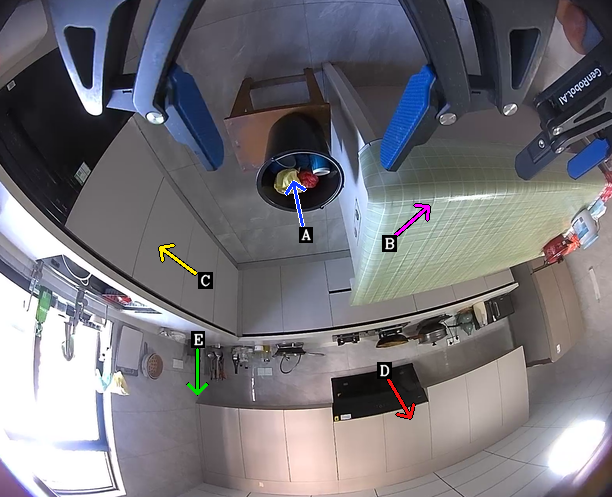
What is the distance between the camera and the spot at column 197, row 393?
about 1869 mm

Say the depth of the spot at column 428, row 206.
about 416 mm

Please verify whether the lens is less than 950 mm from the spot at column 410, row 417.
nope

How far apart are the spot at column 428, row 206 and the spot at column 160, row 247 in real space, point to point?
about 1218 mm

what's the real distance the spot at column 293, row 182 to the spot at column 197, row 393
about 2245 mm

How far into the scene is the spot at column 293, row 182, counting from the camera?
about 723 mm

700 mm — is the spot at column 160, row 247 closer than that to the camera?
nope

